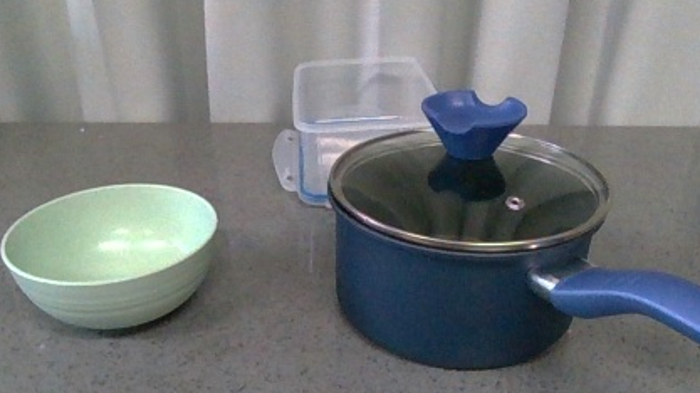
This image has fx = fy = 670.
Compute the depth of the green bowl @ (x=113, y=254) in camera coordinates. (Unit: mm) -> The camera is 488 mm from the green bowl @ (x=113, y=254).
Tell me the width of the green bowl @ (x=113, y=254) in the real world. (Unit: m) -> I'd estimate 0.126 m.
